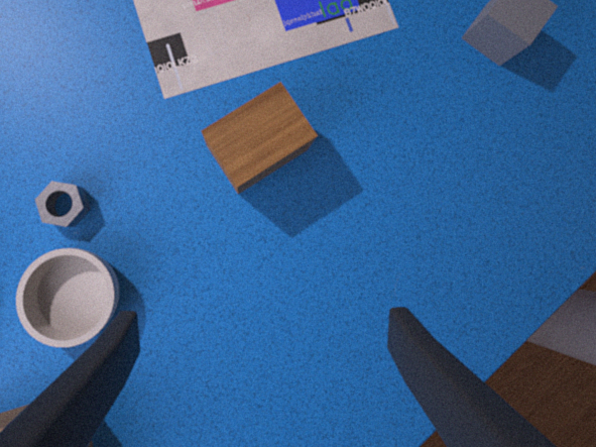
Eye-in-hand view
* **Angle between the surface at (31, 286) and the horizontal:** 85 deg
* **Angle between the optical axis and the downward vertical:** 8 deg
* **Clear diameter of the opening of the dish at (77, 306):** 6.1 cm
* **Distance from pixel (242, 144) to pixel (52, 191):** 15.1 cm
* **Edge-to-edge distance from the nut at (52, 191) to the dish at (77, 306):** 1.7 cm
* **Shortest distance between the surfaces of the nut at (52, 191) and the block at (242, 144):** 10.4 cm
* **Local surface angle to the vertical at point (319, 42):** 90 deg
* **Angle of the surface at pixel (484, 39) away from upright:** 0 deg
